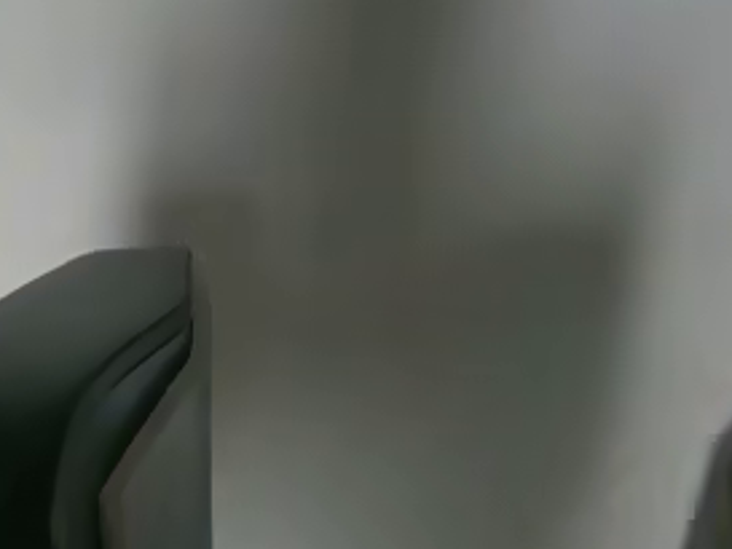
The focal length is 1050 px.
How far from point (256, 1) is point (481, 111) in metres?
0.05

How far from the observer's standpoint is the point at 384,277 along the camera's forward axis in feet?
0.69

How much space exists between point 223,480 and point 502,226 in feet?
0.24

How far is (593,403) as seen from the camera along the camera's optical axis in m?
0.23

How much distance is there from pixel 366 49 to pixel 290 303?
4.9 cm

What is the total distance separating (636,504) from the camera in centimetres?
23.8

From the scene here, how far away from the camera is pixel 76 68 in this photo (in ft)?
0.60

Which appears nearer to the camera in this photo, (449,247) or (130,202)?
(130,202)

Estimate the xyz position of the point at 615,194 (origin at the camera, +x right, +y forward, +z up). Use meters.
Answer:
(0.048, 0.223, 0.015)

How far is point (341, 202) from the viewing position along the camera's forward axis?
0.666 ft

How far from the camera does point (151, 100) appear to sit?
18.8 cm

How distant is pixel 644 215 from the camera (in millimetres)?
226

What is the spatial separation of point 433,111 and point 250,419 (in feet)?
0.22

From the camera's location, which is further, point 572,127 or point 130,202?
point 572,127

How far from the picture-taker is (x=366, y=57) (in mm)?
200

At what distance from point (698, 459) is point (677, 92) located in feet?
0.26

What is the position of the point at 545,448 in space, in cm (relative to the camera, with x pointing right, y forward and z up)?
(3.7, 22.8, -3.7)

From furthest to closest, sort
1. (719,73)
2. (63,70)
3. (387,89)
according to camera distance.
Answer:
(719,73) > (387,89) > (63,70)

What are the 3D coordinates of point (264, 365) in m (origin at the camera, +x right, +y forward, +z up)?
(-0.020, 0.203, -0.018)

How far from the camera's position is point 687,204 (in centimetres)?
22.9

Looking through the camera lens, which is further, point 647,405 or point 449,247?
point 647,405

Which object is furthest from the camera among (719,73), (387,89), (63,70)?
(719,73)

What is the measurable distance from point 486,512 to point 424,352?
1.55 inches
